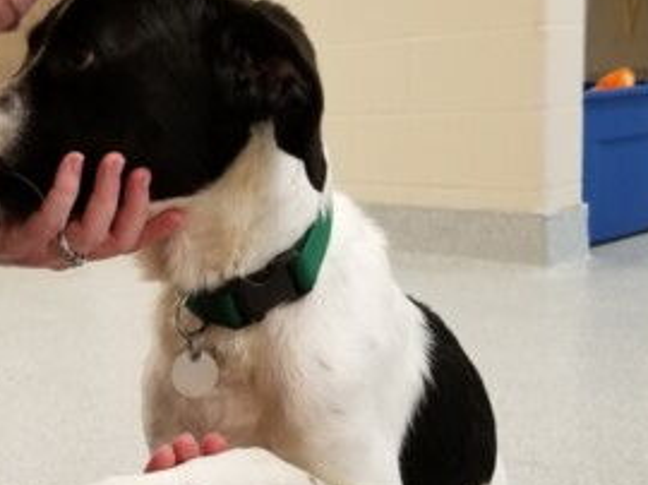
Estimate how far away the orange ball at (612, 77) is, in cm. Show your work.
Edges: (593, 83), (636, 78)
True size ≈ 16.8 cm
Apparent size = √((636 - 593)² + (83 - 78)²) = 43 px
Focal length ≈ 1060 px
Depth = focal length × true size / apparent size = 1060 × 16.8 / 43 = 414.1 cm
